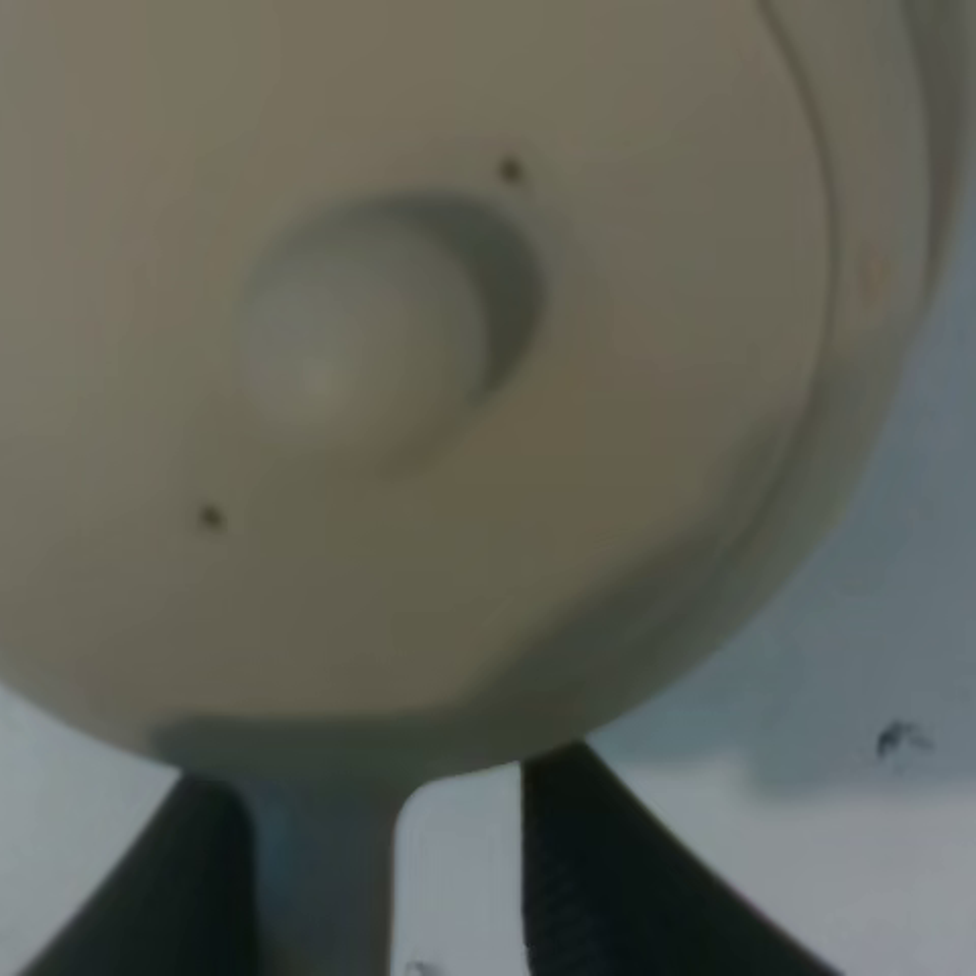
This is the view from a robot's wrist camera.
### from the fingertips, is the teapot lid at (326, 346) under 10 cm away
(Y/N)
Y

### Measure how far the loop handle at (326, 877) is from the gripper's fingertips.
about 2.2 cm

